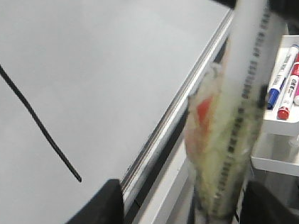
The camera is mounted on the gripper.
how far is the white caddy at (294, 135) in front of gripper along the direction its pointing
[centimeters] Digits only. 30.2
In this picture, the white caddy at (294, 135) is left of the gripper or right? right
